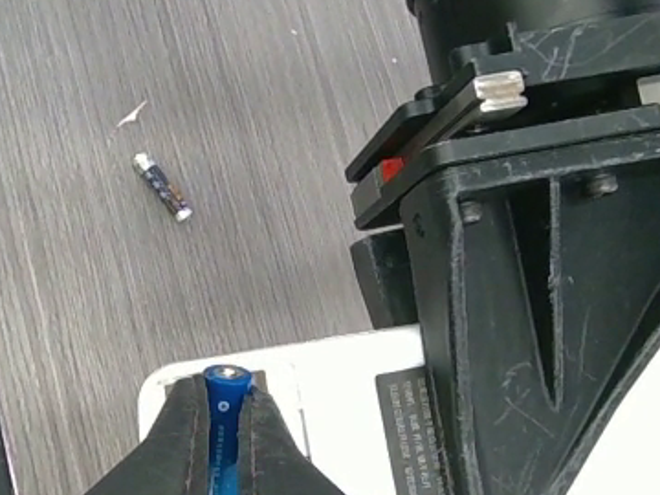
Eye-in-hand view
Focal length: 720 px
### What distance separates point 294,76 from the camera?
1: 201.1 cm 2: 45.1 cm 3: 95.3 cm 4: 21.4 cm
2

### So how much further back is point 83,134 than point 411,492, then?
1: 22.3 cm 2: 11.2 cm
1

### Please give distance of point 230,121 from point 83,134.
1: 4.5 cm 2: 8.6 cm 3: 16.5 cm 4: 2.3 cm
2

### As seen in the photo, which lies farther from the camera: point 442,297 or point 297,338?
1: point 442,297 2: point 297,338
2

### Based on this photo, what's the distance between point 442,297 and point 294,76?
1: 59.0 cm 2: 18.3 cm 3: 32.9 cm 4: 106.1 cm
3

